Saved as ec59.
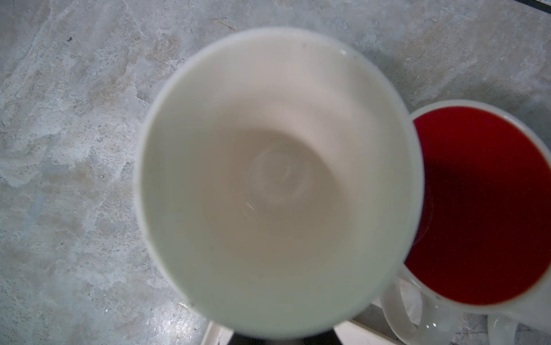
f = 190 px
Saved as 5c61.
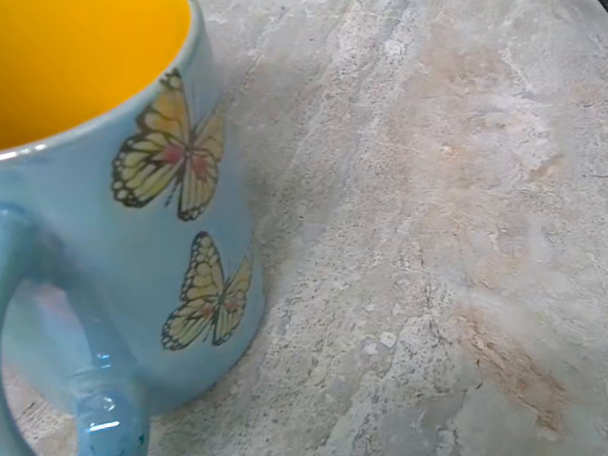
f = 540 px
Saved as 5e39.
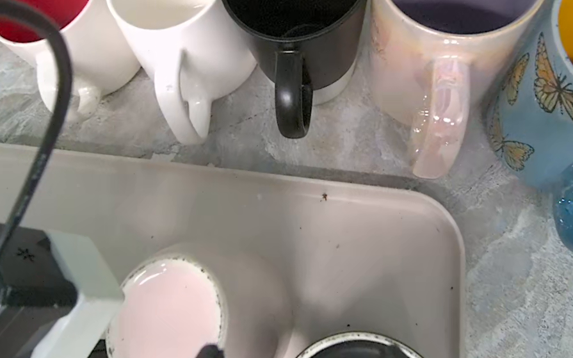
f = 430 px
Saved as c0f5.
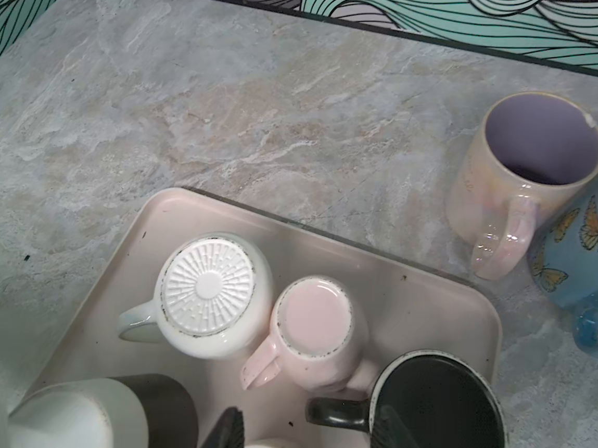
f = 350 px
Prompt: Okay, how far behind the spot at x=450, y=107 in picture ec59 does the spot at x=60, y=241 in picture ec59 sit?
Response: The gap is 0.070 metres.

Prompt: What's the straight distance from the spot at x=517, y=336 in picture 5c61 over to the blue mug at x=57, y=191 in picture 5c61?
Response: ~0.163 metres

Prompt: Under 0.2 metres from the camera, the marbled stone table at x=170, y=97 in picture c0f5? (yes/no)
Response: no

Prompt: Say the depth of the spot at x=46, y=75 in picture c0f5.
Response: 0.536 metres.

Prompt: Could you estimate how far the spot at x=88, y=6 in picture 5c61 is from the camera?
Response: About 0.166 metres from the camera.

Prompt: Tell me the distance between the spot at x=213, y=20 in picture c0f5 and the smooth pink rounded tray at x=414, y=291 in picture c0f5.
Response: Estimated: 0.486 metres.

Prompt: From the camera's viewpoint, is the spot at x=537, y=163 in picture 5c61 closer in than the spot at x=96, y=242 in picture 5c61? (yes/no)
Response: no

